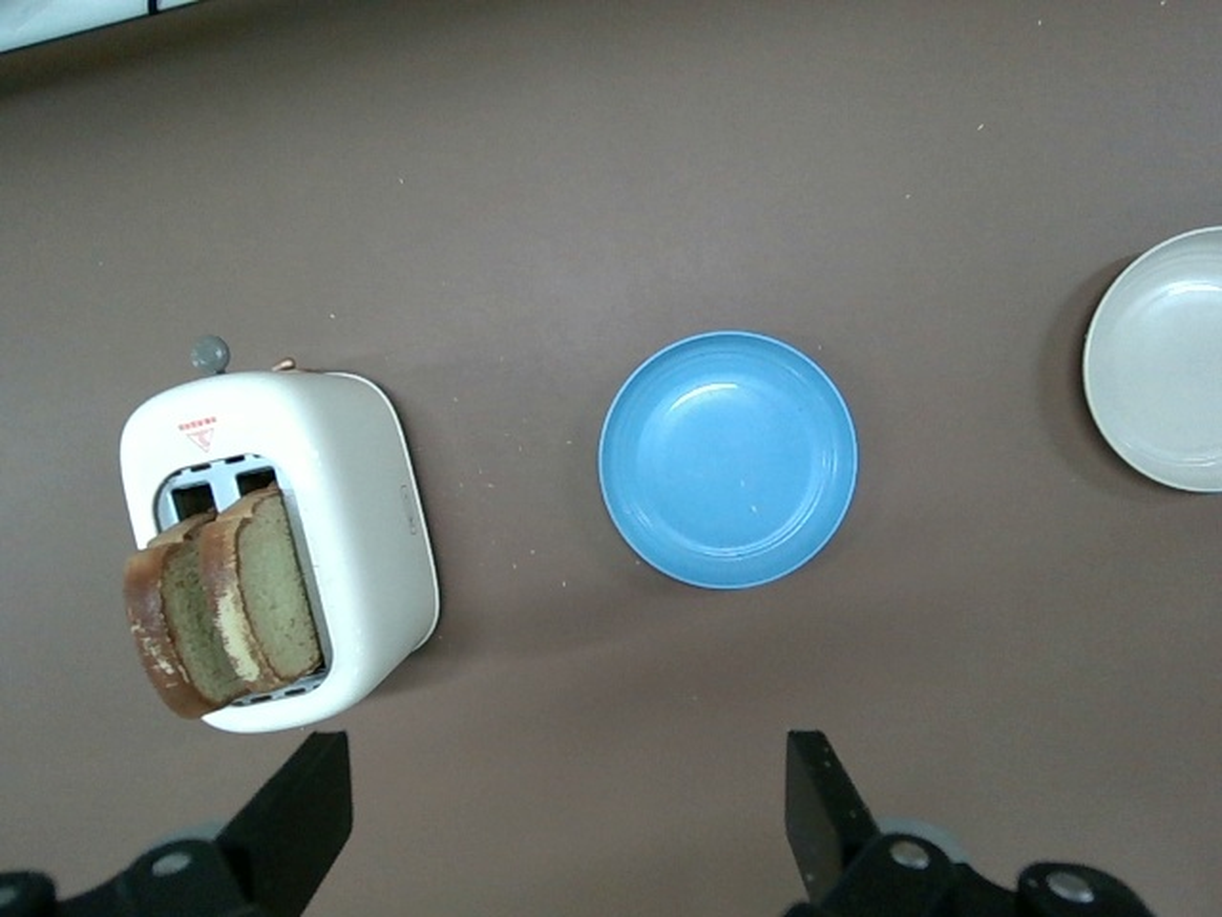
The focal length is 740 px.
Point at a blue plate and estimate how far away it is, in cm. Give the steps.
Pixel: (728, 461)
Edges: (598, 460), (858, 460)
Size in pixels = 858 - 598 = 260 px
Actual size ~ 20.0 cm
Depth = focal length * actual size / size in pixels = 740 * 20.0 / 260 = 56.9 cm
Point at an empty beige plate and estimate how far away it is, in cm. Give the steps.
Pixel: (1161, 360)
Edges: (1151, 249), (1151, 478)
Size in pixels = 478 - 249 = 229 px
Actual size ~ 17.4 cm
Depth = focal length * actual size / size in pixels = 740 * 17.4 / 229 = 56.2 cm
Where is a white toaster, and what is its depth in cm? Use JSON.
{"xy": [363, 516], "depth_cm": 47.9}
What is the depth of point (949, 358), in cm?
58.1
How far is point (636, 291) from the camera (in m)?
0.58
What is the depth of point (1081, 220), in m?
0.57
